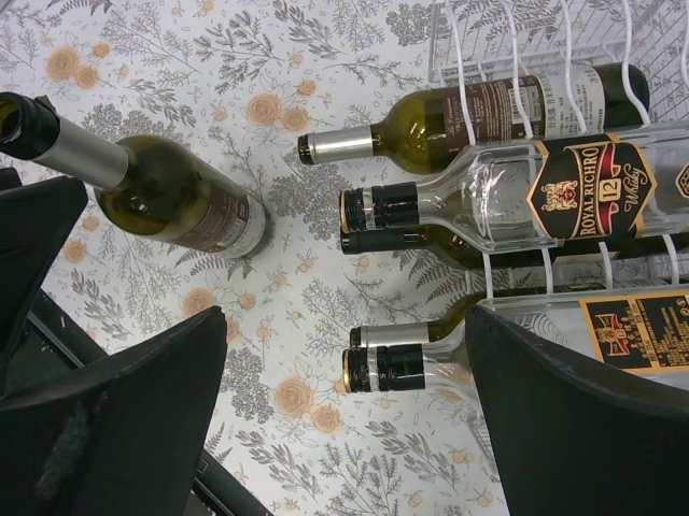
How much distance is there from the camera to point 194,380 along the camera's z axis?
0.383 ft

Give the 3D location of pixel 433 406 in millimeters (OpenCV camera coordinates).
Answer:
(87, 149, 432)

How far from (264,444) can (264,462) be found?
0.019 meters

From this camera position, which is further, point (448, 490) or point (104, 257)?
point (104, 257)

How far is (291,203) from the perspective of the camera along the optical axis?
1.553ft

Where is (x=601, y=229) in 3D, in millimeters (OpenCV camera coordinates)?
(148, -19, 245)

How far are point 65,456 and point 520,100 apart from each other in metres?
0.344

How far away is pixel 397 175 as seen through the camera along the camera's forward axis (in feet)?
1.511

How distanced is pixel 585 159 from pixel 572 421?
200 mm

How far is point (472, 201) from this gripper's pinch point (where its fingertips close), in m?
0.139

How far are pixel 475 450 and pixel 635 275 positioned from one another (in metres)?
0.239

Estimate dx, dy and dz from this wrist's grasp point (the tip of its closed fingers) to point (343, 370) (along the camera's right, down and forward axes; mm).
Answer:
(-1, 49, 116)

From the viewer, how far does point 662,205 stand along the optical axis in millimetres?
238

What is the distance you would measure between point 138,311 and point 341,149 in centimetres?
30.4

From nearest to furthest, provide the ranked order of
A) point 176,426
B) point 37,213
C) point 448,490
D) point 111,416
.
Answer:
point 111,416
point 176,426
point 37,213
point 448,490

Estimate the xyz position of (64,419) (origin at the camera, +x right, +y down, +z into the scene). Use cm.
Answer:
(-4.4, 2.4, 6.5)

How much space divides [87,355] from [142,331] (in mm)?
78

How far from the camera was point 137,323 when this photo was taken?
1.592 ft

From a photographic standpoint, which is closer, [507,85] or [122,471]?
[122,471]

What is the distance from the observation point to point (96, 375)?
86 mm

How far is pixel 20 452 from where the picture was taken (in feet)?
0.185

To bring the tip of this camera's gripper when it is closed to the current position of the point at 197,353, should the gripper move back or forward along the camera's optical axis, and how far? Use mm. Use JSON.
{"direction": "back", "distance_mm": 30}

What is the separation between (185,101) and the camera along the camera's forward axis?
504 mm

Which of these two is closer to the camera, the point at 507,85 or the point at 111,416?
the point at 111,416

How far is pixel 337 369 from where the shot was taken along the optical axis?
44.9 cm

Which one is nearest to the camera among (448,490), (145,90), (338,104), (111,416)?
(111,416)

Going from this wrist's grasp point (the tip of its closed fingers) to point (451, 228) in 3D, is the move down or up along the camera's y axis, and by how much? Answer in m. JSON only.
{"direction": "up", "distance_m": 0.042}
